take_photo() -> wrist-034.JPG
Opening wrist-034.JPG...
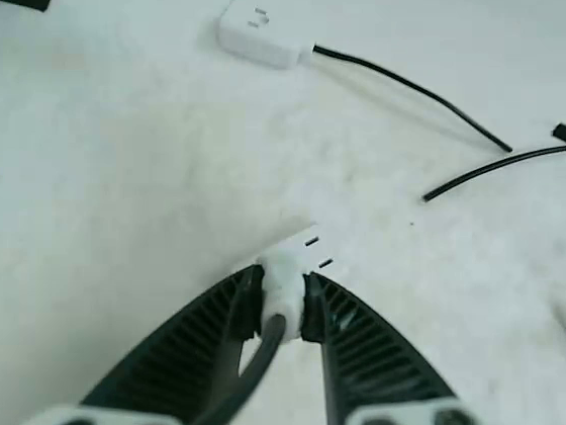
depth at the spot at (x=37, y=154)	0.237 m
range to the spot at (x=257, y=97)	0.259 m
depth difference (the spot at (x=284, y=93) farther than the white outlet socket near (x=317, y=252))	0.039 m
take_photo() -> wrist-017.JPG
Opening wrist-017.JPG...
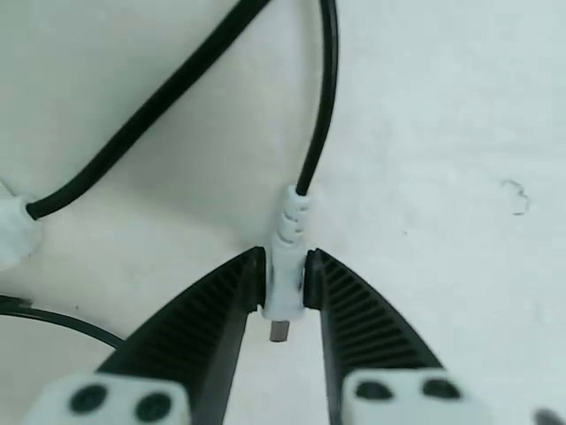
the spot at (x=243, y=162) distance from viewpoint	0.120 m
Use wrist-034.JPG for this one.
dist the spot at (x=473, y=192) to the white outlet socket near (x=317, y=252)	0.093 m
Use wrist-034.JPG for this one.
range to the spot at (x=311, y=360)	0.200 m
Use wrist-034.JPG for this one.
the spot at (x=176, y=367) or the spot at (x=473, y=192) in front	the spot at (x=176, y=367)
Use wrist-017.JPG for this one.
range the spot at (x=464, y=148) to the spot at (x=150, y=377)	0.099 m
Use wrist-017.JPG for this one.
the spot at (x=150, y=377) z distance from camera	0.080 m
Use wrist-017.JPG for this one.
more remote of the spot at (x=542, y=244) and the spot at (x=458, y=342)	the spot at (x=458, y=342)
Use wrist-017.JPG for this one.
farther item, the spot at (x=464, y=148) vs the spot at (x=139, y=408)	the spot at (x=464, y=148)
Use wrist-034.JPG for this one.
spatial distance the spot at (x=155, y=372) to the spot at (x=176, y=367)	0.004 m
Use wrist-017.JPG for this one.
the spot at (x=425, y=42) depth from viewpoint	0.098 m
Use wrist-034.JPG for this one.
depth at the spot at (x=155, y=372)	0.088 m
